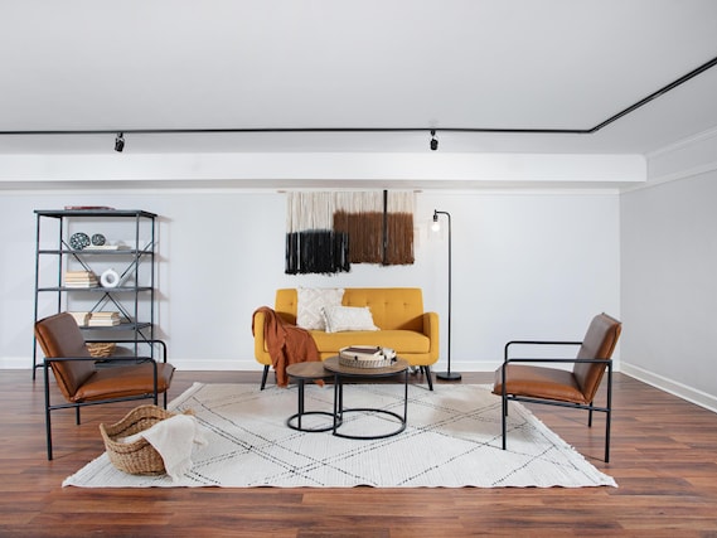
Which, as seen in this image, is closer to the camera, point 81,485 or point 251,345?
point 81,485

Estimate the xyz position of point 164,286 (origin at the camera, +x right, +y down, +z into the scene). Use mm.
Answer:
(-2200, 199, 5368)

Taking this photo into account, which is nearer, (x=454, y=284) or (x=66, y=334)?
(x=66, y=334)

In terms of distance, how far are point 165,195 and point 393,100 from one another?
3230 mm

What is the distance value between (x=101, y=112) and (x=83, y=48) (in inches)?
43.8

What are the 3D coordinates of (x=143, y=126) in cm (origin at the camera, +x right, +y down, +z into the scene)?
(-176, -116, 387)

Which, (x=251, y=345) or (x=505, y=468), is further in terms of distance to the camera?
(x=251, y=345)

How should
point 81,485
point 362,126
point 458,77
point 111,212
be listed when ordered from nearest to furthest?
1. point 81,485
2. point 458,77
3. point 362,126
4. point 111,212

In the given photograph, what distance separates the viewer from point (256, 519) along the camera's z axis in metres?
2.18

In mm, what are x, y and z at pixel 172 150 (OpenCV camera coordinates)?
(-1828, -1161, 4642)

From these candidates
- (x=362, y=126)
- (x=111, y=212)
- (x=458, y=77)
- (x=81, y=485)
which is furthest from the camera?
(x=111, y=212)

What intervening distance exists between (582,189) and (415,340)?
8.72 ft

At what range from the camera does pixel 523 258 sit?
541cm

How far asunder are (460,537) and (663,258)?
3.78m

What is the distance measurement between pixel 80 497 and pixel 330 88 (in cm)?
270

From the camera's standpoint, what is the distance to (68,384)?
9.43 feet

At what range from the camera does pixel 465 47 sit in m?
2.50

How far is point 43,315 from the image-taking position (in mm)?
5352

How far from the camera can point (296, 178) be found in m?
4.76

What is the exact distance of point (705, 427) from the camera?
3492mm

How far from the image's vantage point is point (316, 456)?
2.86m

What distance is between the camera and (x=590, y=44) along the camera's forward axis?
247 centimetres

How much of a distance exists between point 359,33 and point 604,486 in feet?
8.73
